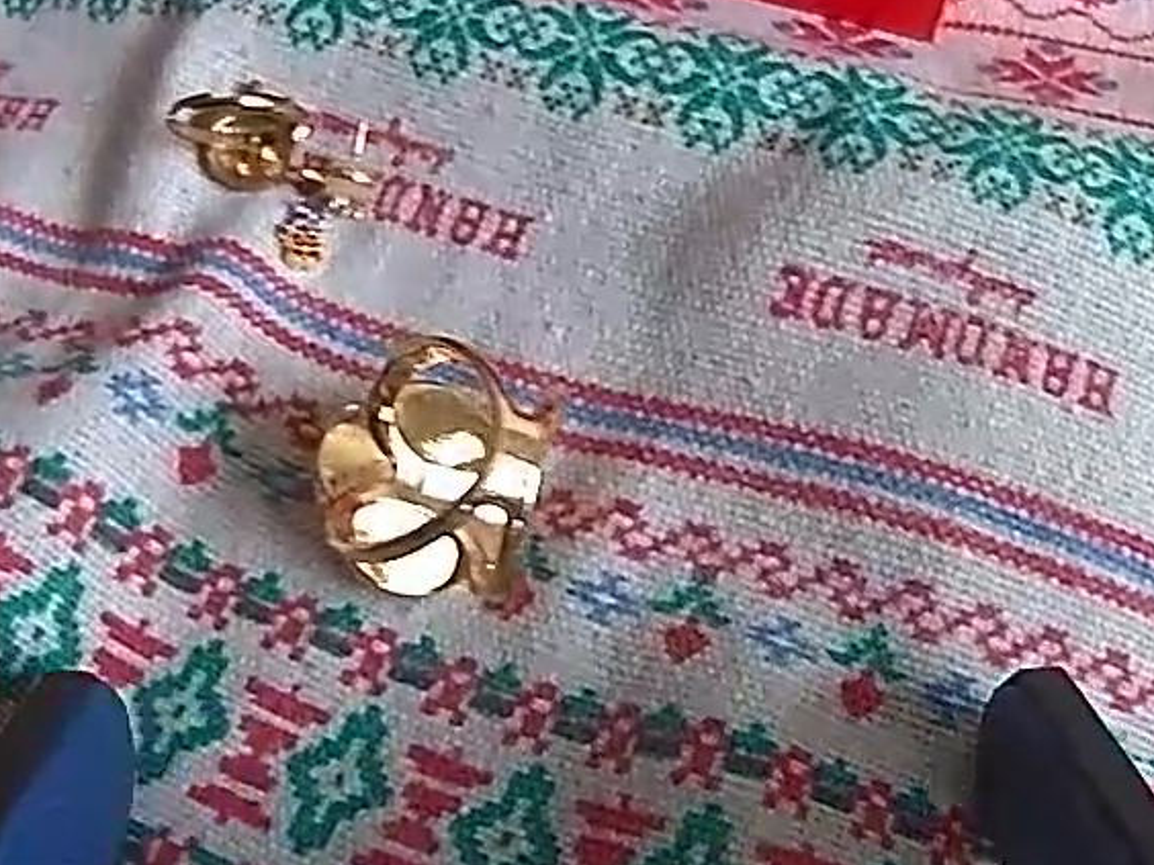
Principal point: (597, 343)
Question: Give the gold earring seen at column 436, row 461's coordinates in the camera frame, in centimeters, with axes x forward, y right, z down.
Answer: (13.1, -1.4, 1.2)

